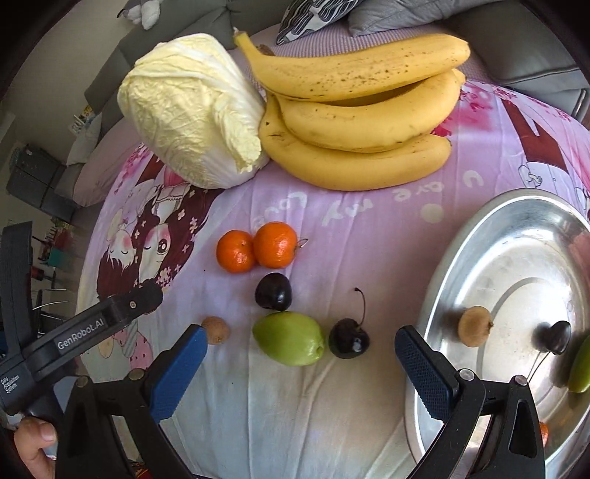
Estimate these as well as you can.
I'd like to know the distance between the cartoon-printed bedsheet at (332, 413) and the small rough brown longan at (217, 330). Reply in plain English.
roughly 11.5cm

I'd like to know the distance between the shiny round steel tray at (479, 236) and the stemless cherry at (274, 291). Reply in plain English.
roughly 15.1cm

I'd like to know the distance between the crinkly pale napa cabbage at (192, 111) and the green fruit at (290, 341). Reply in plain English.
roughly 16.9cm

